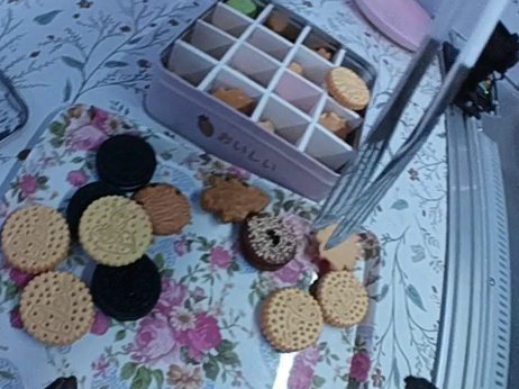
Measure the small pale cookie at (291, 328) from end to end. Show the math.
Physical size: about 4.5 cm
Edge pixels: (291, 289), (291, 351)
Size in the image = 351 - 289 = 62 px
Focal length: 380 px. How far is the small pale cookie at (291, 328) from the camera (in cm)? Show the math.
Distance = focal length * physical size / size in the image = 380 * 4.5 / 62 = 27.6 cm
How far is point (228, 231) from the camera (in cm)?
29.2
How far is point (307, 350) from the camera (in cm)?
27.3
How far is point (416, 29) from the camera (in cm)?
59.1
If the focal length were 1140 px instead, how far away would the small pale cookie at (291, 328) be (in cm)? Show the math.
Distance = focal length * physical size / size in the image = 1140 * 4.5 / 62 = 82.7 cm
